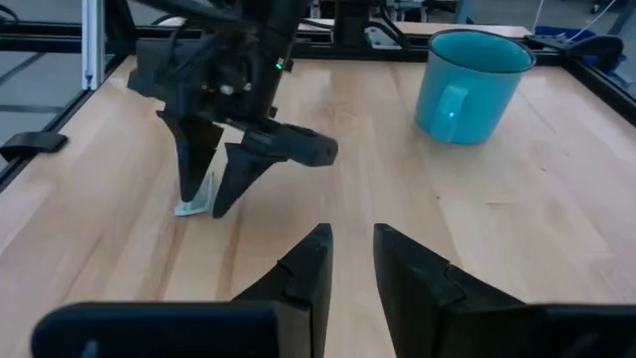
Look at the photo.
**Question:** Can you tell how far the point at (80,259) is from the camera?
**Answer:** 25.6 cm.

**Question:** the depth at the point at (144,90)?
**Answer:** 24.6 cm.

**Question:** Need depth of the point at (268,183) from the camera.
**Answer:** 32.4 cm.

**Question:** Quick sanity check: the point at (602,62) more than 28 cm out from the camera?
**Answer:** Yep.

